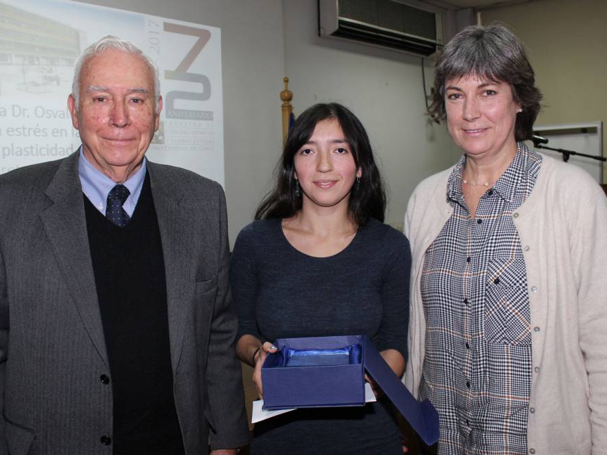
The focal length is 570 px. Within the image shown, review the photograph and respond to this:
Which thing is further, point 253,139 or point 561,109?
point 561,109

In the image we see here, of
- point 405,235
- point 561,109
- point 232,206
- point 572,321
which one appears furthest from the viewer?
point 561,109

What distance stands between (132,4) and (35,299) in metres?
2.80

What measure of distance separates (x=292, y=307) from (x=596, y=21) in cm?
542

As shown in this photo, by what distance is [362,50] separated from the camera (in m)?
5.47

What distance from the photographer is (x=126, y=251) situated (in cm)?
122

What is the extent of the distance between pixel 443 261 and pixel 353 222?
29 cm

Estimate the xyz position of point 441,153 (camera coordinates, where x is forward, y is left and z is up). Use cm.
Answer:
(653, -157, 84)

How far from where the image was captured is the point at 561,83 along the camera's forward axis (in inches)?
226

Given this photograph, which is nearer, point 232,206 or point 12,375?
point 12,375

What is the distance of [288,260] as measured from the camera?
5.02 ft

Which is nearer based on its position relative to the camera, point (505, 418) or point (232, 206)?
point (505, 418)

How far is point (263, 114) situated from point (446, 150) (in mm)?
3052

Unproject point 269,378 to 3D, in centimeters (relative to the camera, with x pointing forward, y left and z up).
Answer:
(112, 7, -30)

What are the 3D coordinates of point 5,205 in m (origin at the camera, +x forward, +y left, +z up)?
(1.15, 0.61, 0.05)

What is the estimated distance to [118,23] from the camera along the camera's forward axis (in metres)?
3.36

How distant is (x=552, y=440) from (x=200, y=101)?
10.1 feet

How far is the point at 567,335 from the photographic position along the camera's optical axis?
1.34m

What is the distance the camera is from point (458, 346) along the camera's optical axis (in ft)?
4.74

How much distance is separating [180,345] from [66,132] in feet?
7.70

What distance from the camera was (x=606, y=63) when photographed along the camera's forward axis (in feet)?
18.1

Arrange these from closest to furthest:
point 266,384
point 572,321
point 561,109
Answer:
point 266,384 < point 572,321 < point 561,109

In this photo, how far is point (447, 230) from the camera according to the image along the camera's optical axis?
1527 millimetres
